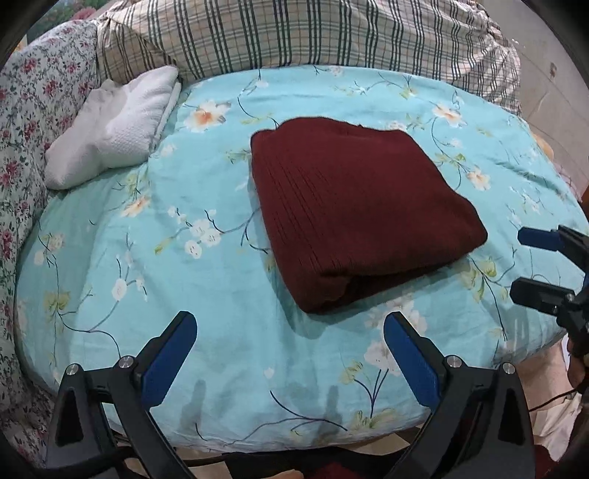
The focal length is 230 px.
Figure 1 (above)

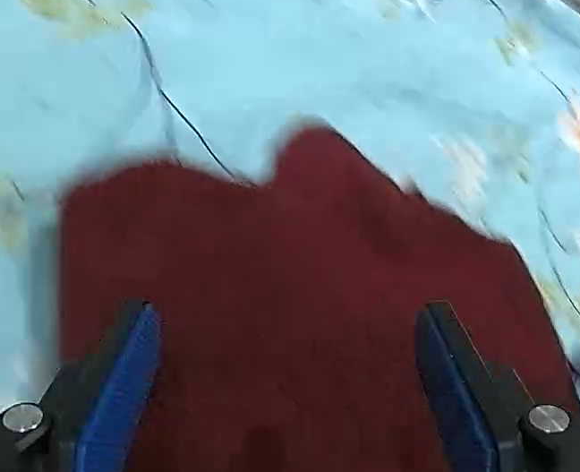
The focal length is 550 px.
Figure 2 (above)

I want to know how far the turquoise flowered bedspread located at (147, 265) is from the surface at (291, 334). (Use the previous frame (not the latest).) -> About 17.9 centimetres.
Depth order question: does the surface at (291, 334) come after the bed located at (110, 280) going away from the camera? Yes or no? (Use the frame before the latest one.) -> No.
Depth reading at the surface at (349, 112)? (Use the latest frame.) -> About 33.4 centimetres.
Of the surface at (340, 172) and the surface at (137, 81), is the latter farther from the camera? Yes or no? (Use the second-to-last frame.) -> Yes.
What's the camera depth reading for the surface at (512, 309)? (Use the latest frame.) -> About 25.7 centimetres.
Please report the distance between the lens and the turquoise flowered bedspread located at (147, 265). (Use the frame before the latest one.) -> About 22.5 centimetres.
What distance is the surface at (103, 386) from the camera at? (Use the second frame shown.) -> About 8.9 centimetres.
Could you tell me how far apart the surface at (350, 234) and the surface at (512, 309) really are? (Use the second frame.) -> About 9.7 centimetres.
